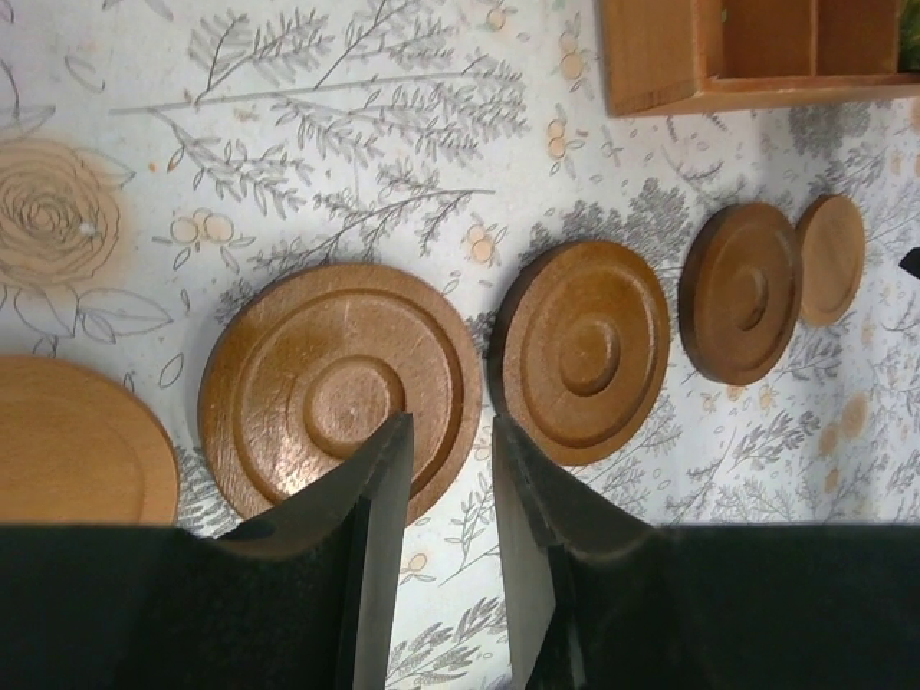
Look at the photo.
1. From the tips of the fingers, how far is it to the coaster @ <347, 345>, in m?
0.071
